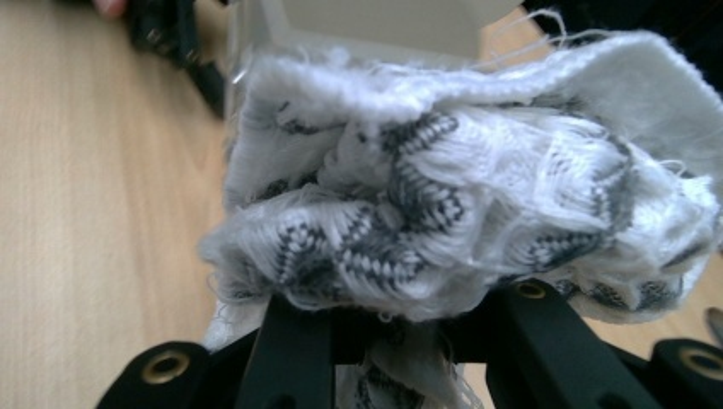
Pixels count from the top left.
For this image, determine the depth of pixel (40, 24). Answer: 24.8 centimeters
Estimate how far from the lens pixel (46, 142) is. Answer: 21.0 centimeters
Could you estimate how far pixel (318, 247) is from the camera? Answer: 6.2 centimeters
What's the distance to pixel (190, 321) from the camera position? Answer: 18.8 centimeters
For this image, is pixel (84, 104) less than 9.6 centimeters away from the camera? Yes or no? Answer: No
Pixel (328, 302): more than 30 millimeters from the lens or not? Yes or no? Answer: Yes
